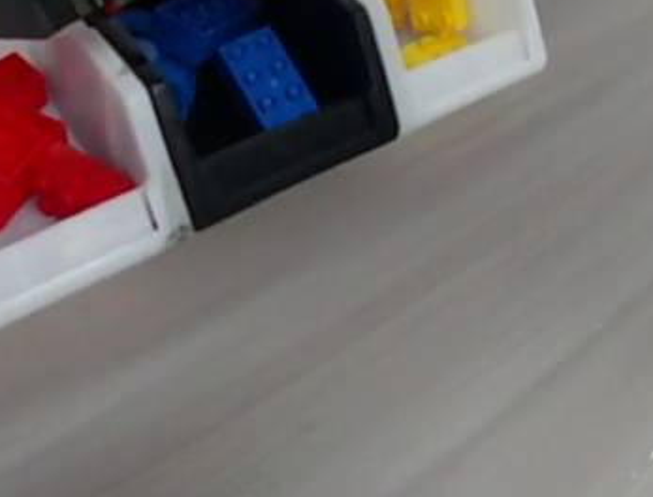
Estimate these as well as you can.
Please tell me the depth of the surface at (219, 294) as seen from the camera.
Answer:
353 mm
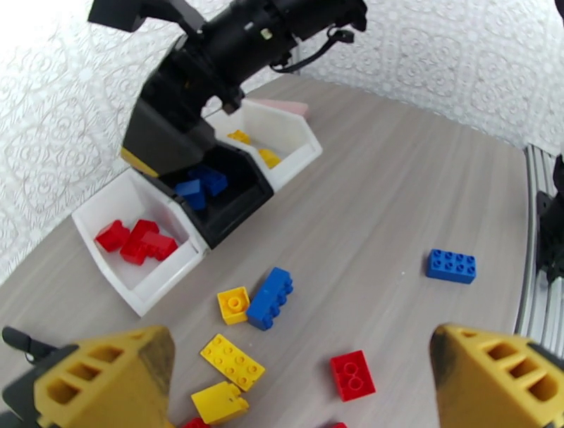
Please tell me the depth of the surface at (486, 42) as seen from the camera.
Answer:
488 mm
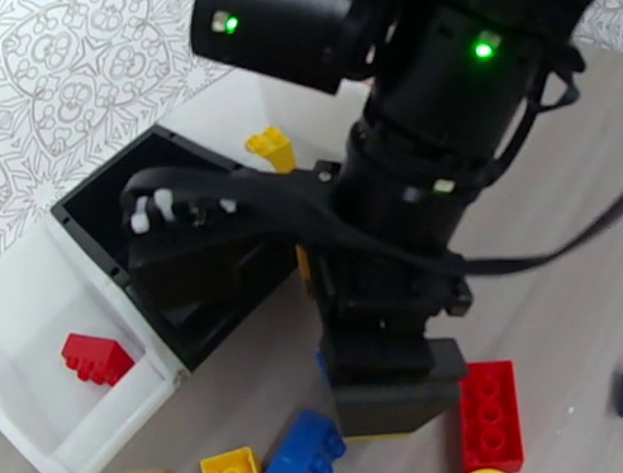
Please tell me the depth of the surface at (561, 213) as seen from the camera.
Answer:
375 mm
